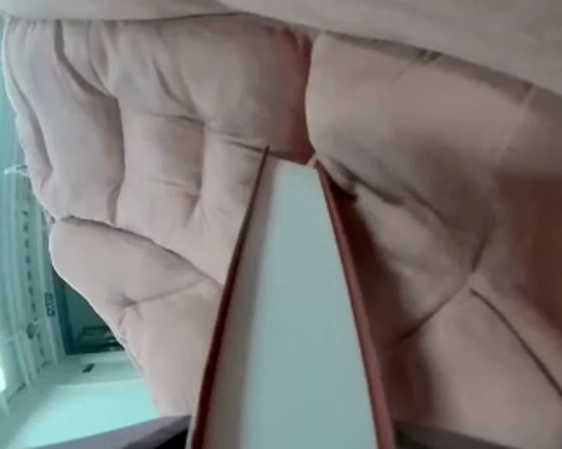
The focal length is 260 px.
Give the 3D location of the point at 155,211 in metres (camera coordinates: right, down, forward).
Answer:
(-0.196, -0.026, 0.398)

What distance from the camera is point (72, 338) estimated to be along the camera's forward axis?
326.3 centimetres

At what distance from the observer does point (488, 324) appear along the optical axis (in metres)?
0.11

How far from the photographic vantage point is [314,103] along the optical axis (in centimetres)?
21.0

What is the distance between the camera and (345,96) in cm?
16.7

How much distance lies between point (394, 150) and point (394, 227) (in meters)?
0.05

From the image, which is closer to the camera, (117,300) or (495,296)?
(495,296)

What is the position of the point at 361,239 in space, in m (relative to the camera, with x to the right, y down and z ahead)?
(0.063, 0.010, 0.205)

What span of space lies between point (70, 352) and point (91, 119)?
4722mm

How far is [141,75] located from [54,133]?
0.638 ft

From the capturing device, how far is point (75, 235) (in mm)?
454

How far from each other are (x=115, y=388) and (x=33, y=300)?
174.2 cm

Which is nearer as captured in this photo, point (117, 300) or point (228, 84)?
point (228, 84)

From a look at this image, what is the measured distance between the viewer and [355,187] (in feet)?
0.68

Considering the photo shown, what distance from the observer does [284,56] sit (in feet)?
0.72

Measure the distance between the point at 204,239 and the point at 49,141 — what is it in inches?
11.91

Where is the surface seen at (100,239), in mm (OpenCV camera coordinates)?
(-341, 15, 445)

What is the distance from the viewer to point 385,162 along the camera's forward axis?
0.16 m

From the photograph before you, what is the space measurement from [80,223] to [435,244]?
58.1 centimetres

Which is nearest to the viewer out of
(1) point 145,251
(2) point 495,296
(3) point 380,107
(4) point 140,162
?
(2) point 495,296

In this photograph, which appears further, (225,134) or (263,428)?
(225,134)

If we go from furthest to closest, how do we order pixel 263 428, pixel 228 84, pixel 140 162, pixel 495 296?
pixel 140 162 > pixel 228 84 > pixel 495 296 > pixel 263 428

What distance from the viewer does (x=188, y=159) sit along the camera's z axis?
0.36m
